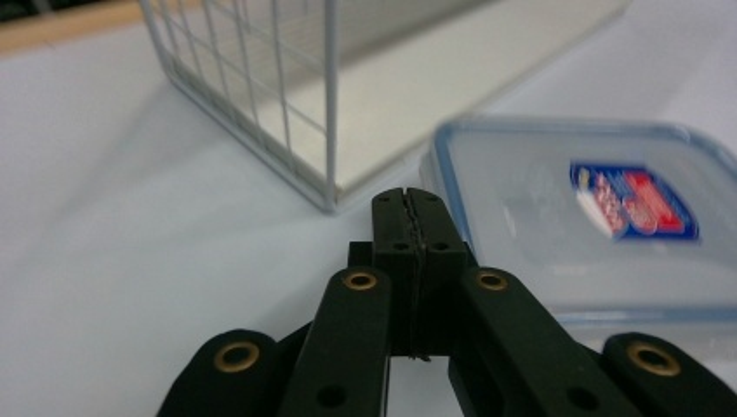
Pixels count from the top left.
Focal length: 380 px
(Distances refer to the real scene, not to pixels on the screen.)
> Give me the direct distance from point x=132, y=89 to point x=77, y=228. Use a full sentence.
The segment joining point x=132, y=89 and point x=77, y=228 has a length of 11.2 cm.
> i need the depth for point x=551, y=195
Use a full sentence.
The distance between the lens and point x=551, y=195 is 12.5 cm.
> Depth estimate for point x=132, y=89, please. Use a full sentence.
Point x=132, y=89 is at a depth of 23.7 cm.
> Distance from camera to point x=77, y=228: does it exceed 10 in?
No.
